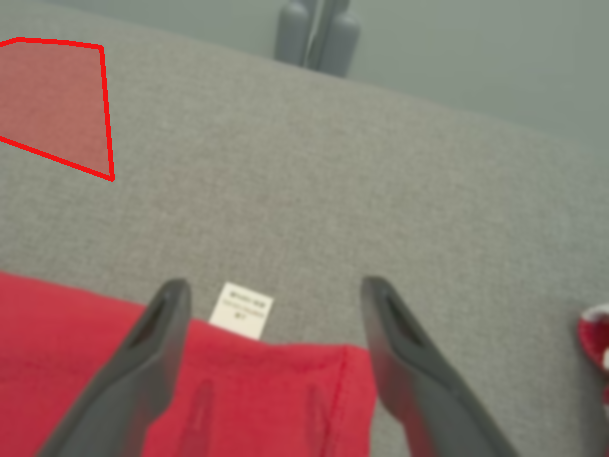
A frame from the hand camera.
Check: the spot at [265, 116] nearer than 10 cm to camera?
no
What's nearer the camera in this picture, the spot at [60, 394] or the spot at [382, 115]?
the spot at [60, 394]
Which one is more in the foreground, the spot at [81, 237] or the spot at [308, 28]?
the spot at [81, 237]
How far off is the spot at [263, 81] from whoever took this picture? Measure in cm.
31.5 cm
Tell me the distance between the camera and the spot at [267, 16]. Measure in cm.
60.4 cm
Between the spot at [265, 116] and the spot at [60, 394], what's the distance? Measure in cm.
20.4 cm
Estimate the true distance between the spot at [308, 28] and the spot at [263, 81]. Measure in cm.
34.2 cm
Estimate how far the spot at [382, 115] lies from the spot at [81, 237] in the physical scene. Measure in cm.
22.1 cm
